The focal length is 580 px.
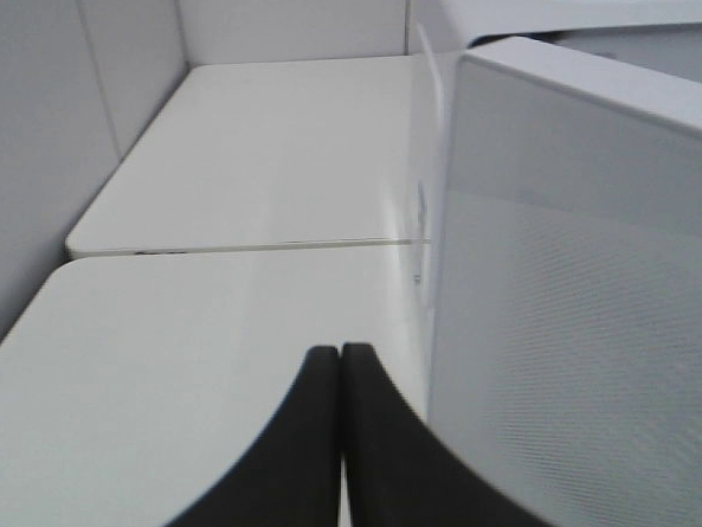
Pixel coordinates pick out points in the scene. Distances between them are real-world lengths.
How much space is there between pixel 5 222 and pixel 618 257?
54.1 cm

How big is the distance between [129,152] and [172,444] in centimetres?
54.2

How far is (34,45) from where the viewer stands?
601 millimetres

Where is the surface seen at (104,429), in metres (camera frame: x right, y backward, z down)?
(-0.172, -0.413, 0.116)

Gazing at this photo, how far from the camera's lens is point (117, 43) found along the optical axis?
79.4 centimetres

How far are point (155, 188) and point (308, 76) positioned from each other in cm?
43.6

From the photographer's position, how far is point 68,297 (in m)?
0.55

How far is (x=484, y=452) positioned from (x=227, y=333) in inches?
9.73

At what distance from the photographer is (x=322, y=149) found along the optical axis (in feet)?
2.56

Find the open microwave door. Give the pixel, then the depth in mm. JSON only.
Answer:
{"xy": [571, 293], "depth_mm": 223}

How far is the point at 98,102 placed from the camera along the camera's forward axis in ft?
2.41

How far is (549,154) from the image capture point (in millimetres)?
208

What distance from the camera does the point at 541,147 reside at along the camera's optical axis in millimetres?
210

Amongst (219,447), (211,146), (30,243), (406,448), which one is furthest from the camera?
(211,146)

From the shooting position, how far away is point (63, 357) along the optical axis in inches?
18.87

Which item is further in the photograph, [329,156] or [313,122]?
[313,122]

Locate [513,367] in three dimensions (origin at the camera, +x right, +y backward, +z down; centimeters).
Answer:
(7.4, -27.0, 4.7)

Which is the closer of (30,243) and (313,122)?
(30,243)
